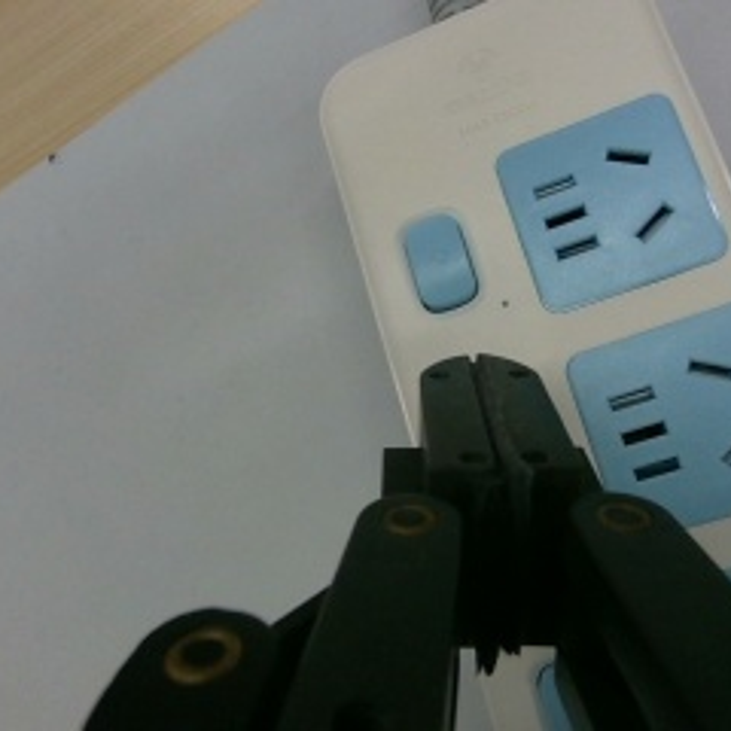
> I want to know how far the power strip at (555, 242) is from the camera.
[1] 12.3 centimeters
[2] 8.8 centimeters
[1] 12.3 centimeters
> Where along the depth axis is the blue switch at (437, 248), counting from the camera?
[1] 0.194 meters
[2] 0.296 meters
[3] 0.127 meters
[3] 0.127 meters
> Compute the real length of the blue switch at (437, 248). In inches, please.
0.7 inches.
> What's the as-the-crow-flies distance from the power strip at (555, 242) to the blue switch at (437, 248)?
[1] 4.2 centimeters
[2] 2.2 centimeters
[2] 2.2 centimeters
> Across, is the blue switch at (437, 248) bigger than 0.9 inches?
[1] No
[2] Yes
[1] No
